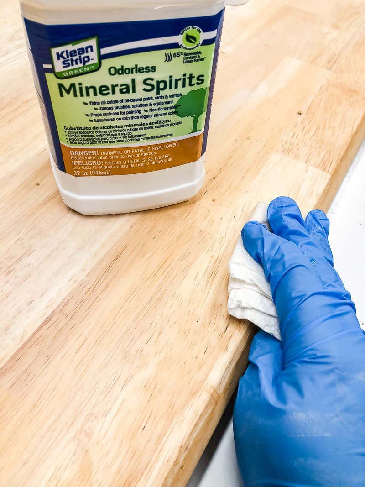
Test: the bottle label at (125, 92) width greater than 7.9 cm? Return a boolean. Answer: True
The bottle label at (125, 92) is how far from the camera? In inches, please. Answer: 12.9 in
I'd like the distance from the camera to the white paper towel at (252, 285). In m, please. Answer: 0.370 m
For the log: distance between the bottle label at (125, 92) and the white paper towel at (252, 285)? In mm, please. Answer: 148 mm
